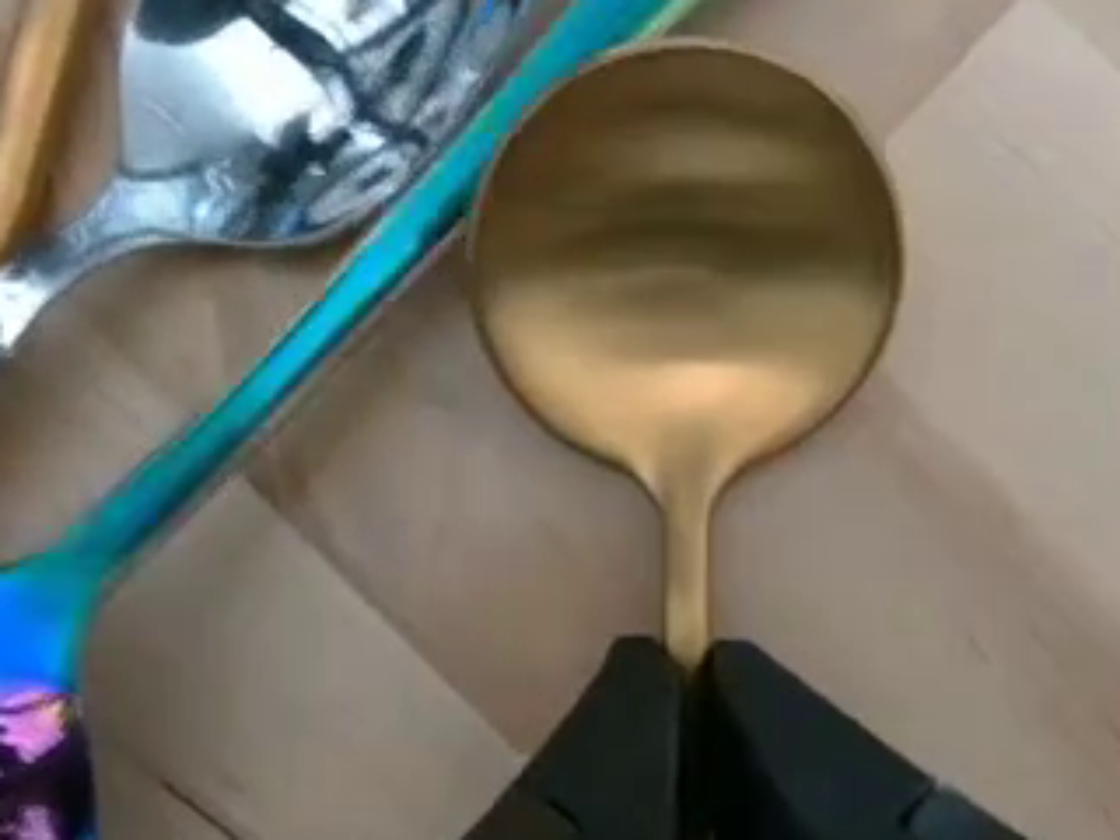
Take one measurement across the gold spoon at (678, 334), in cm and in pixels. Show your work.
Actual size ≈ 3.7 cm
Edges: (473, 215), (824, 419)
Apparent size = √((824 − 473)² + (419 − 215)²) = 406 px
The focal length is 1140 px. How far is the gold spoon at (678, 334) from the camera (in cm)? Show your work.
Distance = focal length × actual size ÷ apparent size = 1140 × 3.7 ÷ 406 = 10.4 cm
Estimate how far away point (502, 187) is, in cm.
10.2
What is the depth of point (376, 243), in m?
0.103
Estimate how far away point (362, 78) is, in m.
0.100
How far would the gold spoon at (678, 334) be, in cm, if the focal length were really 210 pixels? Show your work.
Distance = focal length × actual size ÷ apparent size = 210 × 3.7 ÷ 406 = 1.9 cm
